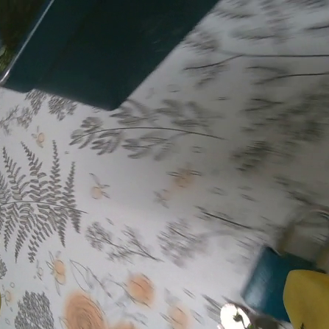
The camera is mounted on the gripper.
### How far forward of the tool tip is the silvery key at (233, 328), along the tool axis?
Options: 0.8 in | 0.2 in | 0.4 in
0.8 in

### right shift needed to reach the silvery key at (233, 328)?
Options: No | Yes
Yes

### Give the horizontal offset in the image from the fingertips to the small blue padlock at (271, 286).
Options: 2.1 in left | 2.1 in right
2.1 in right

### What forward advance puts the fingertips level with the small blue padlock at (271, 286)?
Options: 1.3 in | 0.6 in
0.6 in

